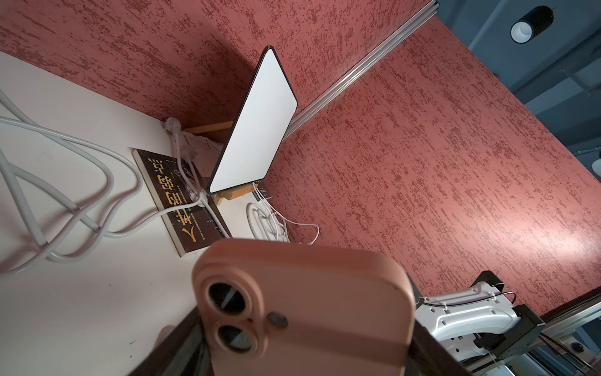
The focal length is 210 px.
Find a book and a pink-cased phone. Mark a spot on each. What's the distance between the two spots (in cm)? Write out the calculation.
Book: pixel (192, 229), depth: about 39.3 cm
Pink-cased phone: pixel (303, 310), depth: about 6.3 cm
Offset in the image plane: about 20.2 cm
Depth offset = 39.3 - 6.3 = 33.0 cm
Straight-line distance = sqrt(offset in the image plane^2 + depth offset^2) = sqrt(20.2^2 + 33.0^2) = 38.7 cm
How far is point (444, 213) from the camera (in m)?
0.750
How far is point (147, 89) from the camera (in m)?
0.449
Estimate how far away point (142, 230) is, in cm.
32.1
